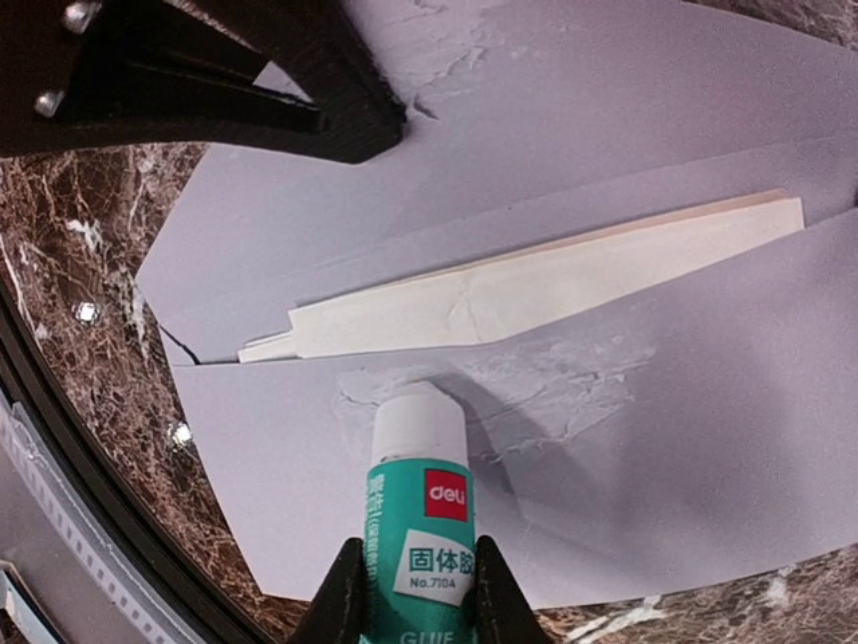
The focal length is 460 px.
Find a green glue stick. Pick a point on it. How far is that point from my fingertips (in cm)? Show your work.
Where the fingertips would meet: at (418, 555), depth: about 9.4 cm
Green glue stick: at (418, 540), depth: about 7.7 cm
Forward = object depth - fingertip depth = 7.7 - 9.4 = -1.7 cm
Right of the fingertips: about 0.0 cm
Down from the fingertips: about -1.3 cm
Distance = sqrt(forward^2 + right^2 + down^2) = sqrt((-1.7)^2 + 0.0^2 + (-1.3)^2) = 2.1 cm
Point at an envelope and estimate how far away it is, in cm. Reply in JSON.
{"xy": [662, 439], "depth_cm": 9.6}
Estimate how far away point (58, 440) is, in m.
0.19
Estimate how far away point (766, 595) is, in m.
0.09
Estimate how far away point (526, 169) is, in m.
0.09
